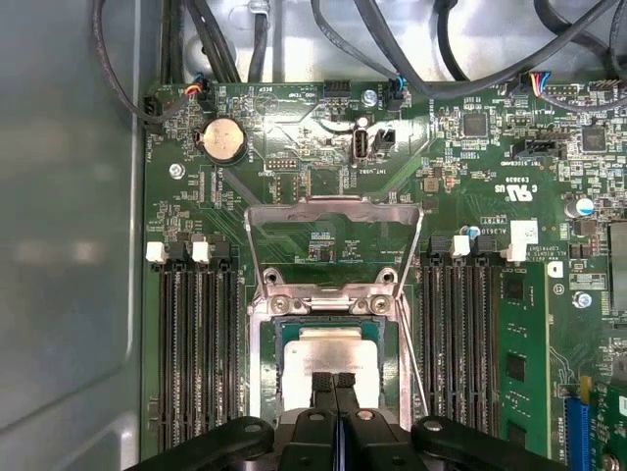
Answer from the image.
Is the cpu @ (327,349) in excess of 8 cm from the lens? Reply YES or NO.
YES

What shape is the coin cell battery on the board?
The coin cell battery is round.

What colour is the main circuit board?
Green.

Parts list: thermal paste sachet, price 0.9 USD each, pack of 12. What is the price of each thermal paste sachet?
0.9 USD

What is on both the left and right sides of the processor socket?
Banks of long, dark memory slots are on both sides of the processor socket.

